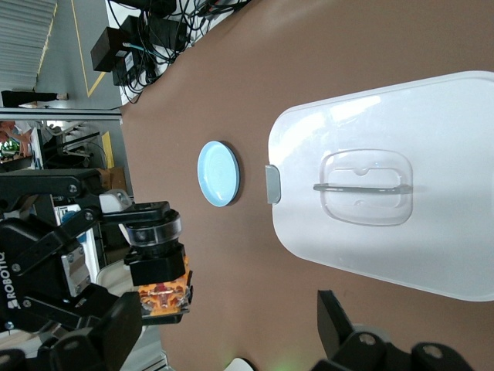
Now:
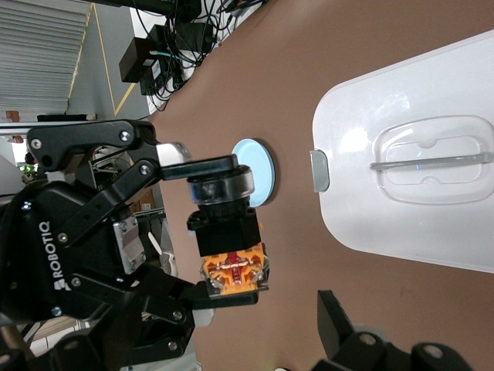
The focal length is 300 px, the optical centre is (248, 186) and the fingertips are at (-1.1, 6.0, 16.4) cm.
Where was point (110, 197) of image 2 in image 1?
[59, 237]
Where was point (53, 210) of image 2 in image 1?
[8, 244]
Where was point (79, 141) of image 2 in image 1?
[33, 190]
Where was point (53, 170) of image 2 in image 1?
[9, 211]
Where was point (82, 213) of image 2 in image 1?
[33, 249]
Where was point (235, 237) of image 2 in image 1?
[162, 272]
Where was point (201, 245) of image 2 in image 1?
[135, 277]
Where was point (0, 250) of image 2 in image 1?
out of view
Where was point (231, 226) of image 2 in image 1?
[158, 263]
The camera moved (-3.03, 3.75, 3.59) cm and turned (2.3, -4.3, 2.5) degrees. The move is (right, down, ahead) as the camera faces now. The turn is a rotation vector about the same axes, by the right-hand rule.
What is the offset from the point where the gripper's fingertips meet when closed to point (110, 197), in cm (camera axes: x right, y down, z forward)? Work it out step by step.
In image 1: (59, 237)
Lens distortion: small
With the camera's turn undone = (59, 237) rotated by (-2.3, 4.3, -2.5) degrees = (90, 255)
Parallax in y = 255 - 197 = 58 px
Pixels from centre = 255 - 186 = 69 px
Depth = (focal length * move down - pixels from centre * move ahead) / parallax = (300 * 3.75 - 69 * 3.59) / 58 = (1125 - 247.71) / 58 = 877.29 / 58 = 15.1 cm
Right of the camera = (x - centre x) * depth / focal length = (110 - 248) * 15.1 / 300 = -6.9 cm
Down from the camera = (y - centre y) * depth / focal length = (197 - 186) * 15.1 / 300 = 0.6 cm
Offset = (right, down, depth) - fingertips = (-6.9, 0.6, 15.1) - (-1.1, 6.0, 16.4) = (-5.8, -5.4, -1.3) cm
If I closed now, would that point be between the fingertips? no
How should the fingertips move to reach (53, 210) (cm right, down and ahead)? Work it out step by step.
In image 1: (8, 244)
Lens distortion: small
With the camera's turn undone = (8, 244) rotated by (-2.3, 4.3, -2.5) degrees = (44, 263)
Parallax in y = 263 - 210 = 53 px
Pixels from centre = 263 - 186 = 77 px
Depth = (focal length * move down - pixels from centre * move ahead) / parallax = (300 * 3.75 - 77 * 3.59) / 53 = (1125 - 276.43) / 53 = 848.57 / 53 = 16.0 cm
Right of the camera ≈ -10.6 cm
Down from the camera ≈ 1.3 cm
Offset = (right, down, depth) - fingertips = (-10.6, 1.3, 16.0) - (-1.1, 6.0, 16.4) = (-9.5, -4.7, -0.4) cm
If I closed now, would that point be between the fingertips? no
